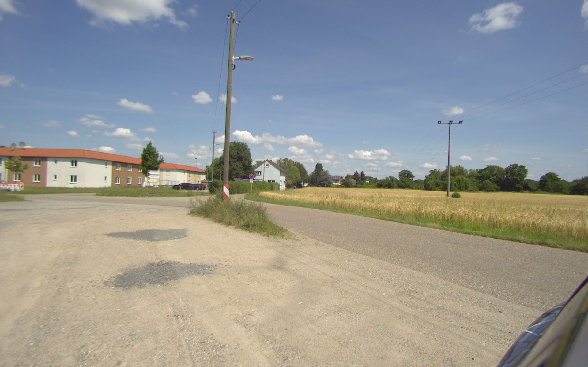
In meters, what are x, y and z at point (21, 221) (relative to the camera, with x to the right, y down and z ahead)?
(-9.36, 1.41, 10.61)

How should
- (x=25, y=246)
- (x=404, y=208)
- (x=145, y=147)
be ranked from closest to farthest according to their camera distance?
(x=25, y=246)
(x=404, y=208)
(x=145, y=147)

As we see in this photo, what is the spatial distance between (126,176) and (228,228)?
68264 millimetres

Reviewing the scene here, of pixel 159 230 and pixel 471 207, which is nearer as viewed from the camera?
pixel 159 230

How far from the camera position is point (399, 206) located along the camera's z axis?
14191 millimetres

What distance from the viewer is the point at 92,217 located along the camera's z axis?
39.4 ft

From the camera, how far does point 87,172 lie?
5640 centimetres

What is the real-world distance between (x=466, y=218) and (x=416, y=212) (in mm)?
2402

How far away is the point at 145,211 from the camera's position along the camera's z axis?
1464cm

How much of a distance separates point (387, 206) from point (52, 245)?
12837 millimetres

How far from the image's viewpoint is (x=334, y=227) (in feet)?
31.2

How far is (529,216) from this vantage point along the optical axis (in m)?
9.53

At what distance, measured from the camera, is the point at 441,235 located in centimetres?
822

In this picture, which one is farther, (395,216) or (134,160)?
(134,160)

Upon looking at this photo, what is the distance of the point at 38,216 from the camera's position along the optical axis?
12111mm

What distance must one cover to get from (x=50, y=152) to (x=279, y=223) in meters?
66.9

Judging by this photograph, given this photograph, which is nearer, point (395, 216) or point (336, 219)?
point (336, 219)

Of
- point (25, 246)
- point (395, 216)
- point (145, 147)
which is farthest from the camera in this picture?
point (145, 147)

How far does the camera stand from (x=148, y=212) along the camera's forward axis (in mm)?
14228

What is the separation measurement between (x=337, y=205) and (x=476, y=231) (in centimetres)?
815

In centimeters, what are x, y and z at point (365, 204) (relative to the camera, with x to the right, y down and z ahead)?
(400, 125, 1617)

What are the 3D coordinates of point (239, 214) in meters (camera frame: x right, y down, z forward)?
(-1.55, 1.03, 9.38)

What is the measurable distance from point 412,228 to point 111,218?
10.9m
